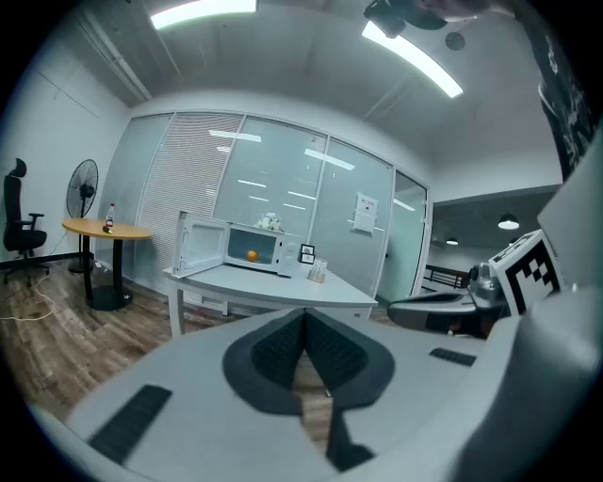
The camera depth at the orange food near (251, 254) is 79.7 centimetres.
The distance from the camera to pixel (249, 258) is 79.9 centimetres.
The segment joining the orange food near (251, 254) and pixel (249, 258) has a length of 2.6 centimetres.
Taking depth into account, pixel (189, 136) and pixel (300, 252) are 197.2 centimetres apart.
Pixel (253, 292) is at a depth of 51.2 centimetres.
